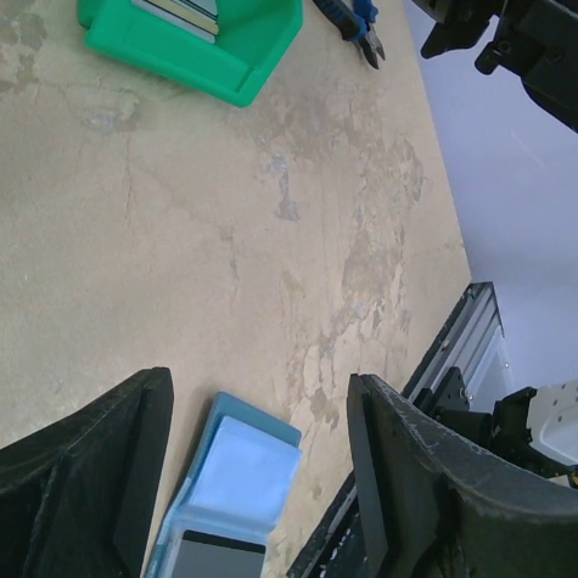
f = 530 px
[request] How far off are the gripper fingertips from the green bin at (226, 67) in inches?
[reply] 10.1in
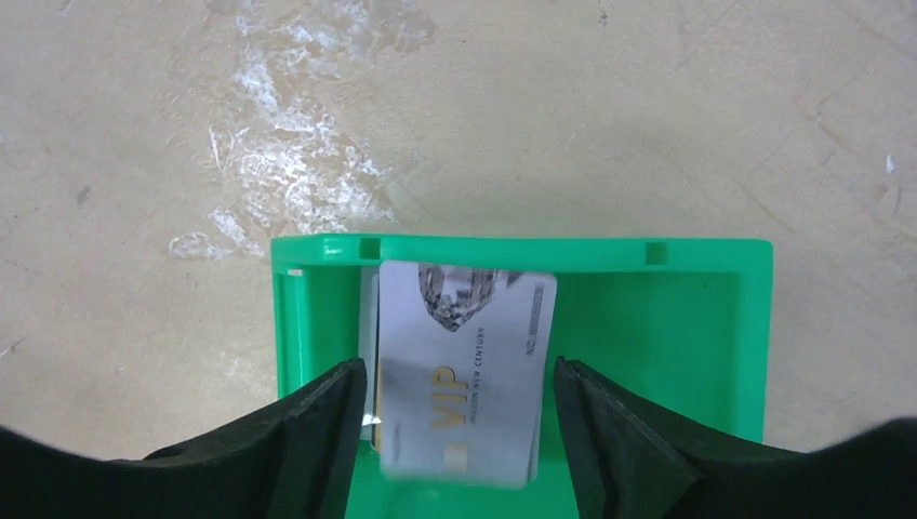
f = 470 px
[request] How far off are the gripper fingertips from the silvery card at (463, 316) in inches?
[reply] 0.8in
